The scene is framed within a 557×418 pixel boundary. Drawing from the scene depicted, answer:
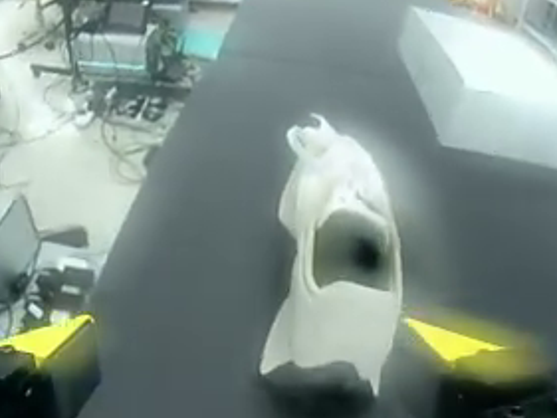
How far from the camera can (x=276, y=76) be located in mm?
664

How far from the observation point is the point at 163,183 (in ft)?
1.46

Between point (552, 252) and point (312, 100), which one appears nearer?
point (552, 252)

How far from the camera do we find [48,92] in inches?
77.61

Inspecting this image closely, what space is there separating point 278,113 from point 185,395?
0.41 metres

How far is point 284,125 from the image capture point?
554mm

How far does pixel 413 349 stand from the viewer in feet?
0.32

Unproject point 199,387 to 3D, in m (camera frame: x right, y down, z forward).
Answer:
(-0.057, 0.133, 0.287)

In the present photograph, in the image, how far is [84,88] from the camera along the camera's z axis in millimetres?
1963

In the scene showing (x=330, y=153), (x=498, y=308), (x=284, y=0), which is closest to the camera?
(x=330, y=153)

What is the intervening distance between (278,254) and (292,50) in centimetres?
50.1

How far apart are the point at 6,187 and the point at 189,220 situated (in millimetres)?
1432

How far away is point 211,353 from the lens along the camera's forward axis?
12.19 inches

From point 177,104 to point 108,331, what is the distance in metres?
1.78

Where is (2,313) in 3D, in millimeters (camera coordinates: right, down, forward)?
(-727, 299, 921)

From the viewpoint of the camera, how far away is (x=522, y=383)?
0.07 m

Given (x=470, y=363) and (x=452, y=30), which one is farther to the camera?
(x=452, y=30)

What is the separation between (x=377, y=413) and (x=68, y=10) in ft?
7.57

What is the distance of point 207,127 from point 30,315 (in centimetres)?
77.0

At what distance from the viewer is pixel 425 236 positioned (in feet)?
1.41

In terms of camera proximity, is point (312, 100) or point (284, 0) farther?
point (284, 0)

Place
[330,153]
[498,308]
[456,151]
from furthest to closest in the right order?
[456,151] → [498,308] → [330,153]

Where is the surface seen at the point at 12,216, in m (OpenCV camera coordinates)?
(-0.703, 0.034, 0.953)
